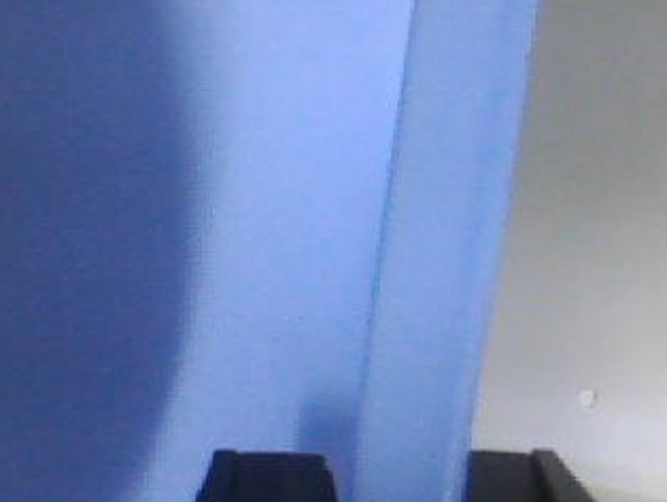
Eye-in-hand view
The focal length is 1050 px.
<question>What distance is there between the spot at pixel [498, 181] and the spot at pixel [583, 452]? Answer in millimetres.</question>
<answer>1095 mm</answer>
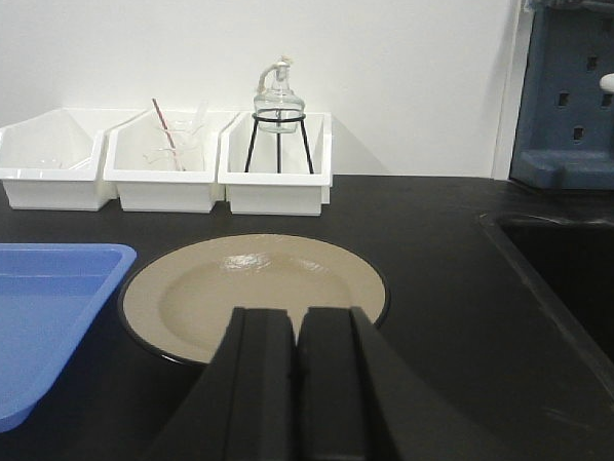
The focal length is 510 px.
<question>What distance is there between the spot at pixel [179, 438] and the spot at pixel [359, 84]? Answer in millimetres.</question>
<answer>840 mm</answer>
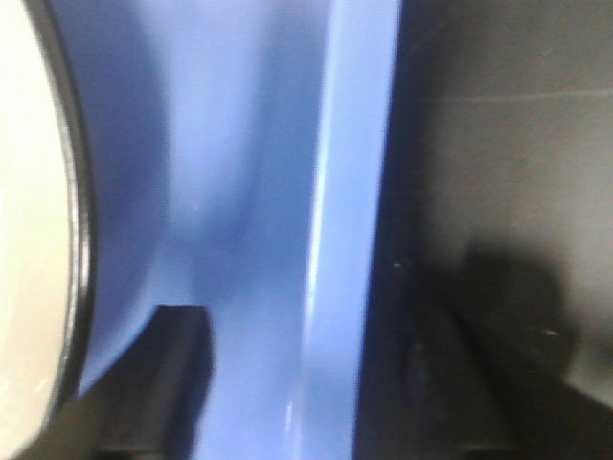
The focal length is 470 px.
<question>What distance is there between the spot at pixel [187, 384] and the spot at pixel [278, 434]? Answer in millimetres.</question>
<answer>71 mm</answer>
